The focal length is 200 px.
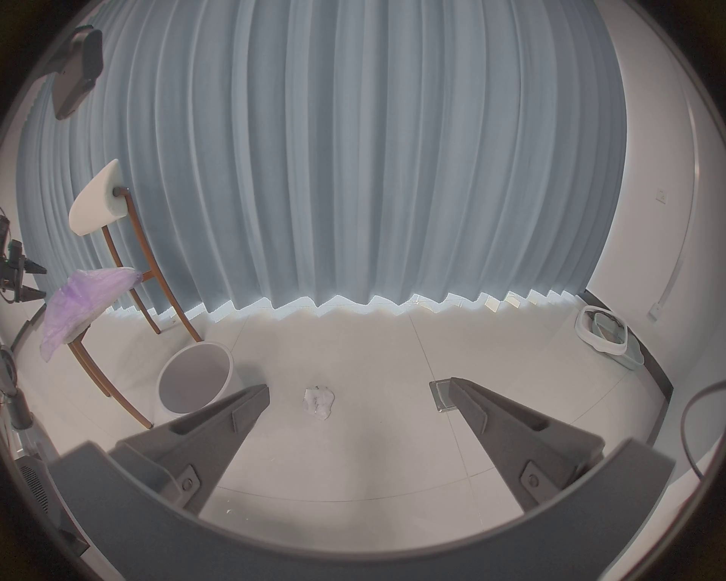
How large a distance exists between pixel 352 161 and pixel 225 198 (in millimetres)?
522

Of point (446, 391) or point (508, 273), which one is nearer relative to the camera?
point (446, 391)

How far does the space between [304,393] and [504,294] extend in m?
1.069

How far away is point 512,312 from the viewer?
0.909 m

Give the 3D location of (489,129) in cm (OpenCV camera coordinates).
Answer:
(47.7, -60.3, 51.7)

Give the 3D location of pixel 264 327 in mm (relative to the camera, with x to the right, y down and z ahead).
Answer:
(-450, 168, 836)

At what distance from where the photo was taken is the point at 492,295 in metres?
0.945

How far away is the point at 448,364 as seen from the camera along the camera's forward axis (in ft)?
2.239

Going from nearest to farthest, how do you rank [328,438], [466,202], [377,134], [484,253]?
[328,438]
[377,134]
[466,202]
[484,253]

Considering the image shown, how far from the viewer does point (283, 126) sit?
532 mm

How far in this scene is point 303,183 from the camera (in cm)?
62.1

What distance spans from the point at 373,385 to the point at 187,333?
0.916 metres

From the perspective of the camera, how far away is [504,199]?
2.173 feet

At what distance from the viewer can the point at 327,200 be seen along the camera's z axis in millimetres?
711

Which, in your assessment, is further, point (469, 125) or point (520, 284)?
point (520, 284)

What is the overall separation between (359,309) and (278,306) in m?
0.394

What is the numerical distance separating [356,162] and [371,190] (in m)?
0.116

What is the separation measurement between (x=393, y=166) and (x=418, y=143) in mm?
123

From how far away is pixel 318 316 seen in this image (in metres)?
0.908

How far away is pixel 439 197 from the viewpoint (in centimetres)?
70.3

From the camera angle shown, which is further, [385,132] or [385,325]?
[385,325]

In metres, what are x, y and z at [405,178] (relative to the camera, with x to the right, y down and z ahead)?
(0.158, -0.410, 0.645)

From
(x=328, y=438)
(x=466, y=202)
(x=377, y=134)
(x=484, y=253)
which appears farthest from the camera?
(x=484, y=253)
